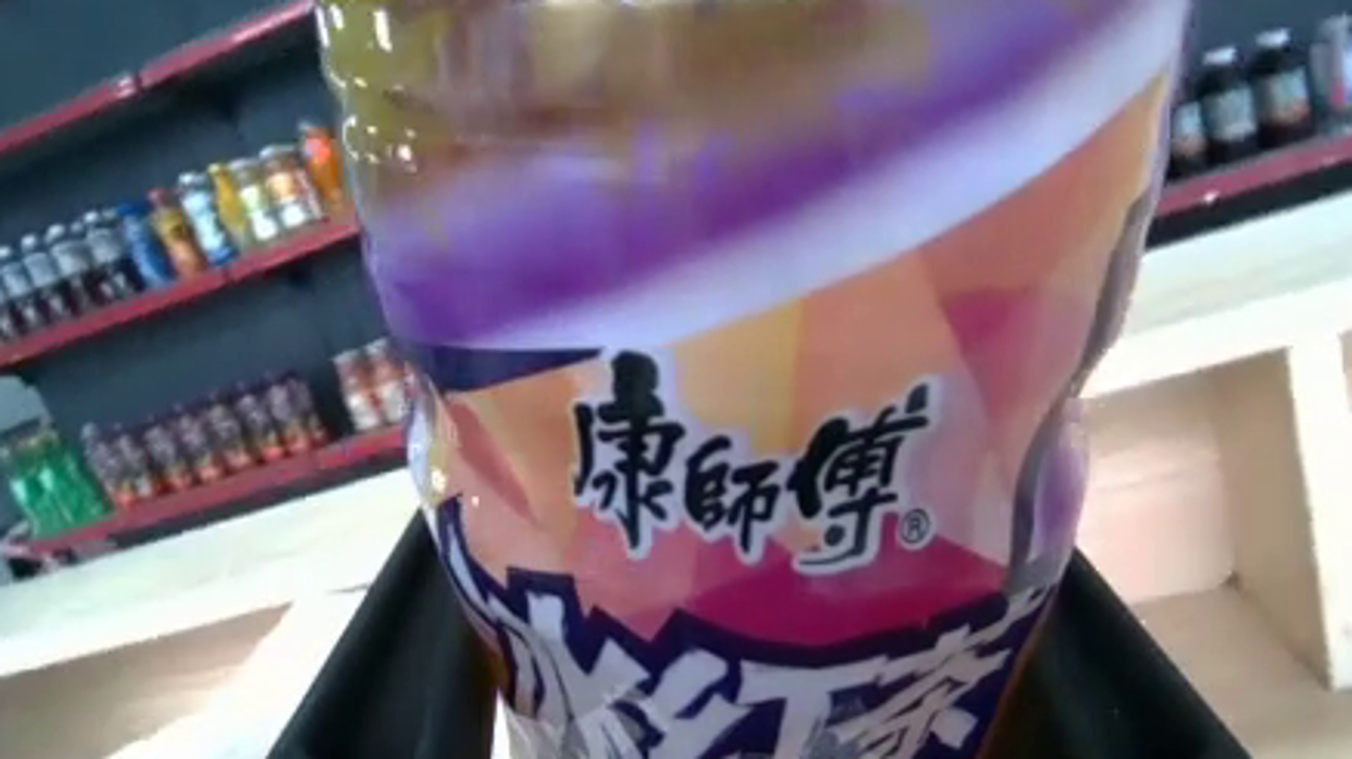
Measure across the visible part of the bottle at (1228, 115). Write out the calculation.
Real span ≈ 17.5 cm
Edges: (1215, 51), (1238, 160)
Apparent span = √((1238 - 1215)² + (160 - 51)²) = 111 px
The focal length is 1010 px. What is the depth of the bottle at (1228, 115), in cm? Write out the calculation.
Depth = focal length × real span / apparent span = 1010 × 17.5 / 111 = 159.2 cm
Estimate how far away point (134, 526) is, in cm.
202.3
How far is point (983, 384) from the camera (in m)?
0.07
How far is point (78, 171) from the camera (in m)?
1.97
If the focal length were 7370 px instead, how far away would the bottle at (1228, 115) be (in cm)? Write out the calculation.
Depth = focal length × real span / apparent span = 7370 × 17.5 / 111 = 1161.9 cm
